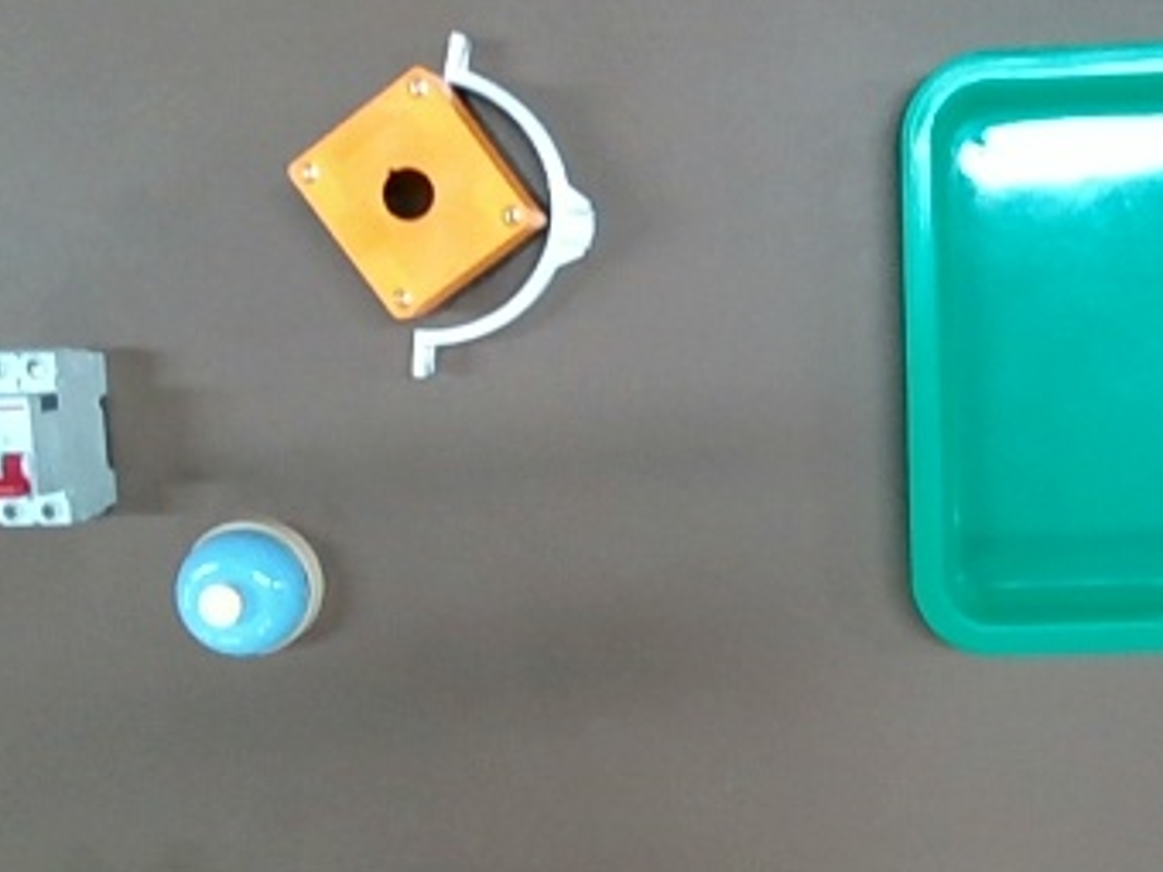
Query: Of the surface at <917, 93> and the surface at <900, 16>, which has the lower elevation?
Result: The surface at <900, 16> is lower.
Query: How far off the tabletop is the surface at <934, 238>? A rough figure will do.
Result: It's 2 centimeters up.
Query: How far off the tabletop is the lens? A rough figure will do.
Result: It's 60 centimeters up.
